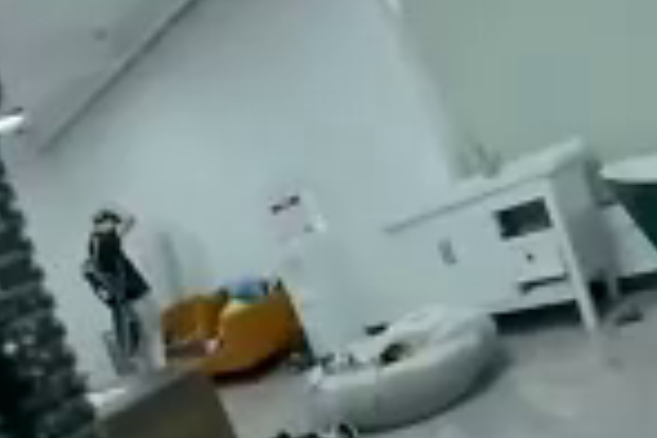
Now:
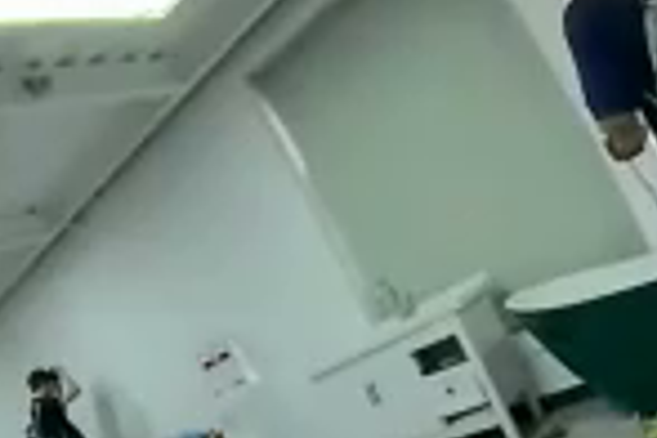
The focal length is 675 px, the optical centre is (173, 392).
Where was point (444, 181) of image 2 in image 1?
[548, 35]
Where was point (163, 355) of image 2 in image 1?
[229, 196]
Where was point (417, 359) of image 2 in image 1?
[498, 221]
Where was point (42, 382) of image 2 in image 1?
[101, 218]
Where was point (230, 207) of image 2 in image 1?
[314, 43]
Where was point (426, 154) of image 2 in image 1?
[532, 5]
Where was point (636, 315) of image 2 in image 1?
out of view
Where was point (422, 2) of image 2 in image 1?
out of view
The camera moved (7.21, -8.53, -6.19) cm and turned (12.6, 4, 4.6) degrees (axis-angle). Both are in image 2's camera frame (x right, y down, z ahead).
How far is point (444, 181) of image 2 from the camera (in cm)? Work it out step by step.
Match in image 1: (548, 35)
Lens distortion: too large to triangulate
Depth by eye ≈ 340.0 cm
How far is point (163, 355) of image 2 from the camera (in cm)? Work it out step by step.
Match in image 1: (229, 196)
Lens distortion: small
Corrected for the turn = (229, 196) rotated by (-12.6, -4, -4.6) degrees = (171, 348)
Shift in x = 171 - 163 = 8 px, too small to triangulate
Depth by eye ≈ 516.8 cm
